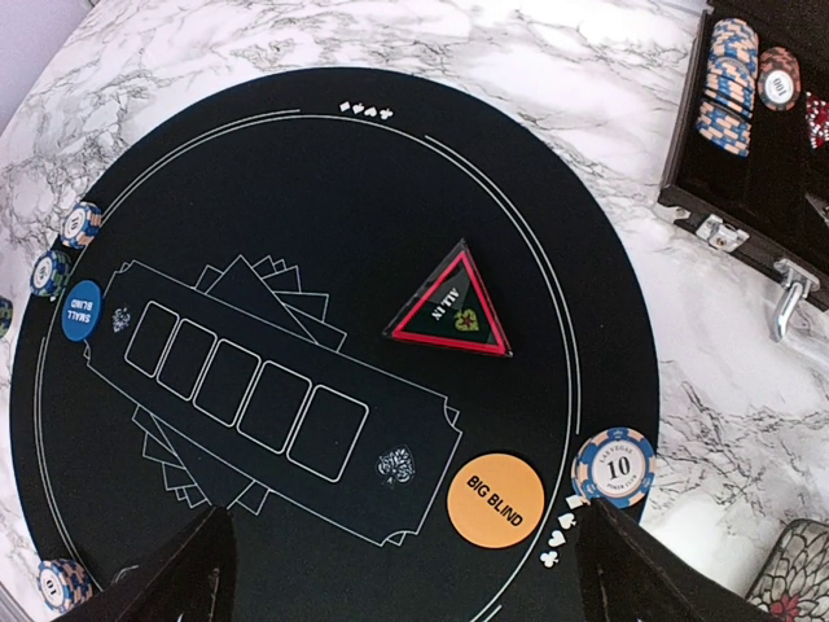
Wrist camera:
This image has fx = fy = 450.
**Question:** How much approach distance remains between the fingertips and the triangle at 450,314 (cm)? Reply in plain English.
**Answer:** Around 14.9 cm to go.

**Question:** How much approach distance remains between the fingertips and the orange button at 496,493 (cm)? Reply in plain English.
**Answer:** Around 8.4 cm to go.

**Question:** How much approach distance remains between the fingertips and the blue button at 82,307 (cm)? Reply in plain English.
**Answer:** Around 19.6 cm to go.

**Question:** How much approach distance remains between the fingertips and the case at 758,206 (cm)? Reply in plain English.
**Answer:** Around 14.9 cm to go.

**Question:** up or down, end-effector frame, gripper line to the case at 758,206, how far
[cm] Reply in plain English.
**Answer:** Should be 5.2 cm up.

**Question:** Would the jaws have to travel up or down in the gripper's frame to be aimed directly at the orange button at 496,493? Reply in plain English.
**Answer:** The gripper should go down.

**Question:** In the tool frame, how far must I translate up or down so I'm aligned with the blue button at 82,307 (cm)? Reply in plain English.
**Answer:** Shift 3.7 cm down.

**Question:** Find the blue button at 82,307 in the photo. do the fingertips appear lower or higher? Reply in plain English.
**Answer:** The fingertips are lower in the photo.

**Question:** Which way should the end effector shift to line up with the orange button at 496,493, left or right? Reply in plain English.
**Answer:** Confirmed: right.

